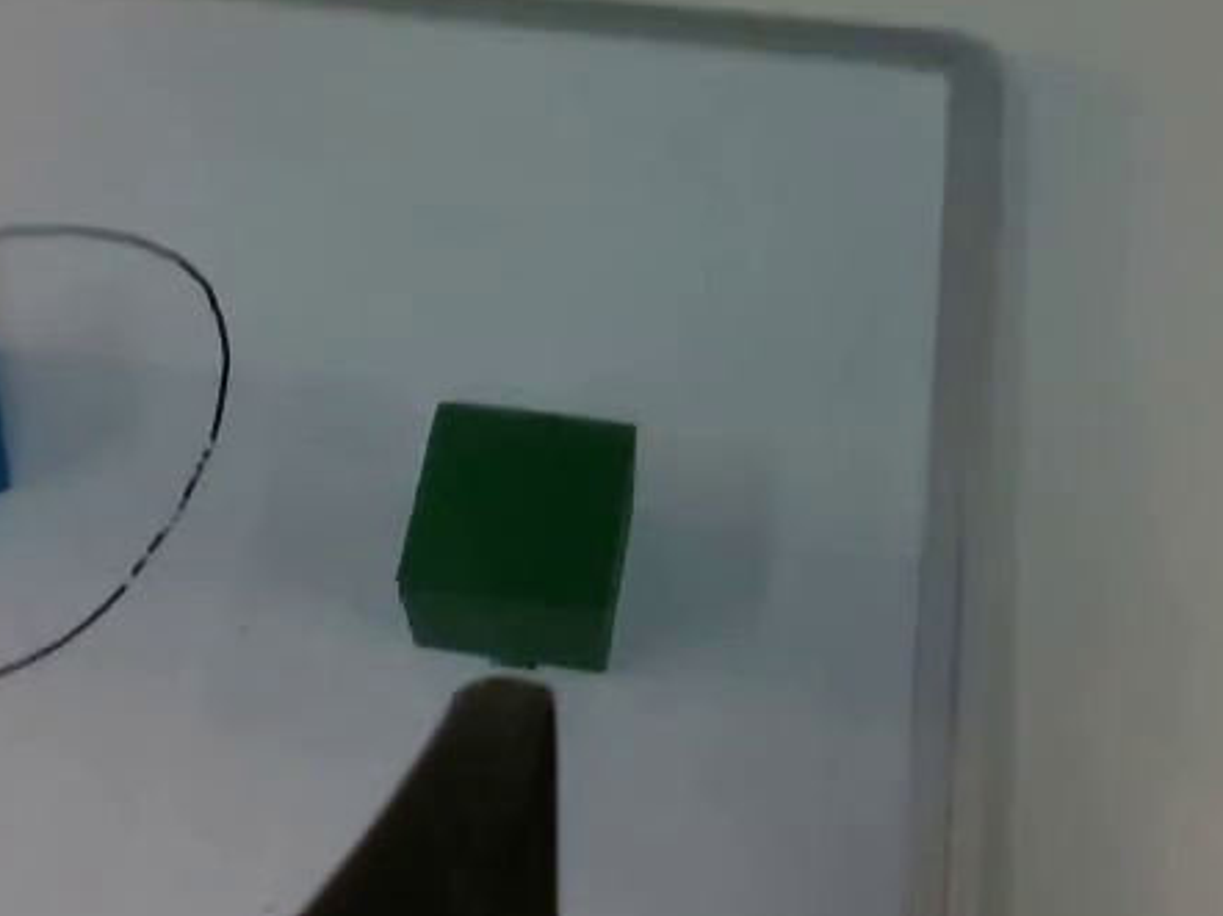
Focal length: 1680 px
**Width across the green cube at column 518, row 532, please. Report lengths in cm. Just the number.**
4.9

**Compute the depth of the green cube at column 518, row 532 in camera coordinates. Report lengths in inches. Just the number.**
15.0

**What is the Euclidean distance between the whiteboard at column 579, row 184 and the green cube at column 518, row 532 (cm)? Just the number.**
14.5

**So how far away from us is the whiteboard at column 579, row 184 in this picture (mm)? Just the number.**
495

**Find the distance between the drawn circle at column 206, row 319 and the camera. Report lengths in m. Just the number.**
0.471

